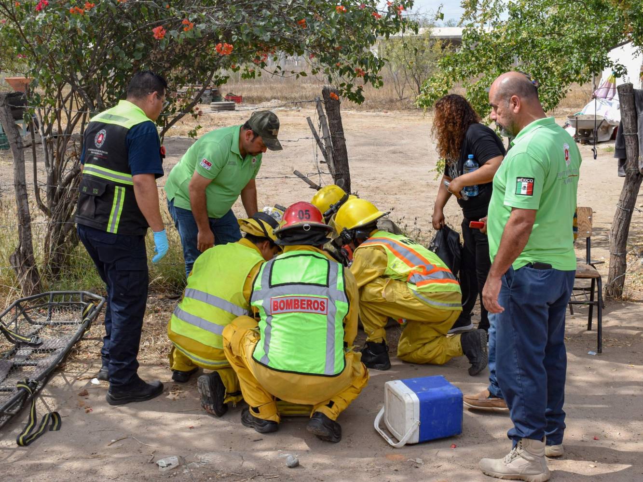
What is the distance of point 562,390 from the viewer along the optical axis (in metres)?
3.30

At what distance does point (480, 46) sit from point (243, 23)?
3.19m

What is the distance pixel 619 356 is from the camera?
15.9 feet

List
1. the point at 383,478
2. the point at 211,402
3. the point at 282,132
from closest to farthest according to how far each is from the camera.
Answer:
1. the point at 383,478
2. the point at 211,402
3. the point at 282,132

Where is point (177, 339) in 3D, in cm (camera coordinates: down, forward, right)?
(60, 397, -87)

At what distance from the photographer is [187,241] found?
16.1 feet

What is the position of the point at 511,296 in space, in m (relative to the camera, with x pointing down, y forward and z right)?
(0.26, 3.03, 0.88)

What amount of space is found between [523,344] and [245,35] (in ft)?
11.0

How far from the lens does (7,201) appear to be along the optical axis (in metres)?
8.16

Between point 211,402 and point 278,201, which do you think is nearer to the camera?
point 211,402

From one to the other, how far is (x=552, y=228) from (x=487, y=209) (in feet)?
5.74

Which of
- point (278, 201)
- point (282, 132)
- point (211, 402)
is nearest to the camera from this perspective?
point (211, 402)

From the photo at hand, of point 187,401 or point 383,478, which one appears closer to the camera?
point 383,478

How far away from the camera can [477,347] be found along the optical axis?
14.6ft

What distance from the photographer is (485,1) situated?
8.72 metres

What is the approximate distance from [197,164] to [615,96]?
15.8 meters

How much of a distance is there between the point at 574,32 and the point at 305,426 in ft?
17.7

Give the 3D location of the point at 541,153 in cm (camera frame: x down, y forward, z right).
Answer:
(-39, 288, 97)

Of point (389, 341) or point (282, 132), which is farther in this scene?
point (282, 132)

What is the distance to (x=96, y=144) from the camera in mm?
3957

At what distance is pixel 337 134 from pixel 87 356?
9.45 feet

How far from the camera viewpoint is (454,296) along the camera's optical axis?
4426mm

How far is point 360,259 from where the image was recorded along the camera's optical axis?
15.0ft
